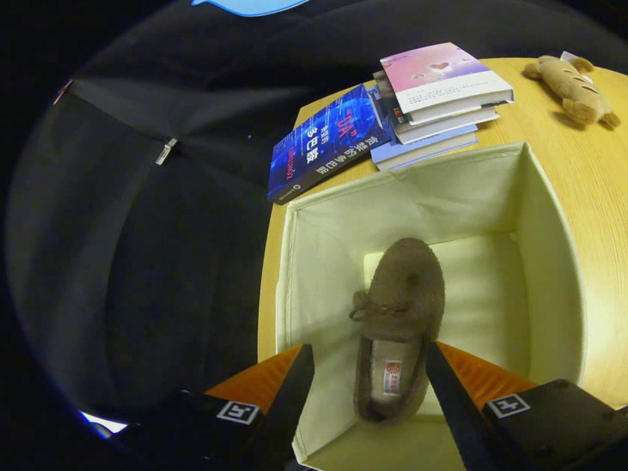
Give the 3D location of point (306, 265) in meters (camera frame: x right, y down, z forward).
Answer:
(-0.007, 0.030, 0.218)

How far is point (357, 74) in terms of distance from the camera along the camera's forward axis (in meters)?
0.568

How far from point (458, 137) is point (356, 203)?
23.4 centimetres

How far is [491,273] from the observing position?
0.744ft

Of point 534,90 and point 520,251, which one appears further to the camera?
point 534,90

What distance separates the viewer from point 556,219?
0.089 meters

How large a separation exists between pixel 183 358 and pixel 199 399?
83.2cm

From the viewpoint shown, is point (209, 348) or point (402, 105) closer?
point (402, 105)

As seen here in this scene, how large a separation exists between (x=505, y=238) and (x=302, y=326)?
248 millimetres

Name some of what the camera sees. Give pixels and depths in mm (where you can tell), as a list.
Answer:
- tan plush toy [572, 88]
- open cream storage box [546, 270]: 123 mm
- blue book [326, 143]: 401 mm

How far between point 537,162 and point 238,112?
2.835 feet

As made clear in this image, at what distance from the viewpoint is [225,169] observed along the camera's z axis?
889 millimetres

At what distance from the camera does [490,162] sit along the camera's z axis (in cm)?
13.3

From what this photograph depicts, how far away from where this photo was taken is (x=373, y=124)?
33.3cm

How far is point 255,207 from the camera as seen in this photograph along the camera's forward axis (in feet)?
3.027

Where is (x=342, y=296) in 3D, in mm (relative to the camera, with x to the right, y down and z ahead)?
(28, 74, 254)

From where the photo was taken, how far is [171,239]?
740mm

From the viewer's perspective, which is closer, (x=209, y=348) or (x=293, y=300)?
(x=293, y=300)
